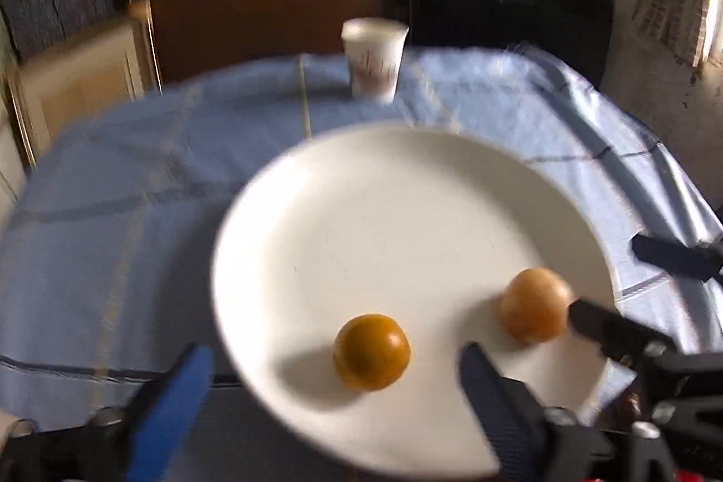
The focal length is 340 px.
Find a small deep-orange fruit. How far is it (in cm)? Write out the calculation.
Location: (372, 351)
Opposite edges: (359, 315), (382, 389)
Apparent size = √((382 - 359)² + (389 - 315)²) = 77 px
Physical size ≈ 3.6 cm
Depth = focal length × physical size / apparent size = 340 × 3.6 / 77 = 15.9 cm
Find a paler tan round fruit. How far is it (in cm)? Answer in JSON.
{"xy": [533, 312], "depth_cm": 16.3}
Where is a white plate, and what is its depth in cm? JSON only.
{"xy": [394, 224], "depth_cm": 24.3}
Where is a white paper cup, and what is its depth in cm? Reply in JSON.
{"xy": [374, 57], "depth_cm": 32.0}
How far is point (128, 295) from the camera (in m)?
0.218
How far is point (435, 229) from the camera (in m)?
0.239
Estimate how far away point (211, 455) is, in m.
0.154
